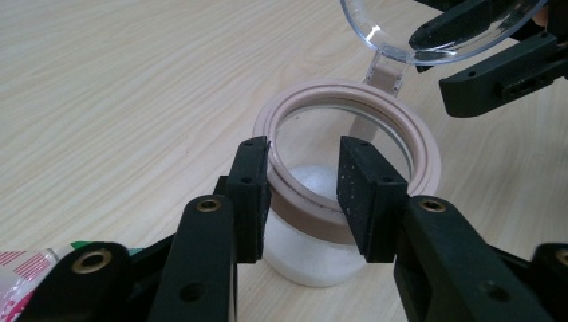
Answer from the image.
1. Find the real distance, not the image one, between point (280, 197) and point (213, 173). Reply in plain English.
Just about 12.7cm.
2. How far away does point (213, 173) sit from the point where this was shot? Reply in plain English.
I'd estimate 21.6cm.
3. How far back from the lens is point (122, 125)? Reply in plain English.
About 23.6cm.
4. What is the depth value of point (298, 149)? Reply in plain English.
It's 23.5cm away.
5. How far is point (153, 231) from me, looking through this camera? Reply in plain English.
The depth is 18.7cm.
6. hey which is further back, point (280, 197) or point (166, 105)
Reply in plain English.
point (166, 105)
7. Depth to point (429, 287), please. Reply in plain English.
Looks like 6.6cm.
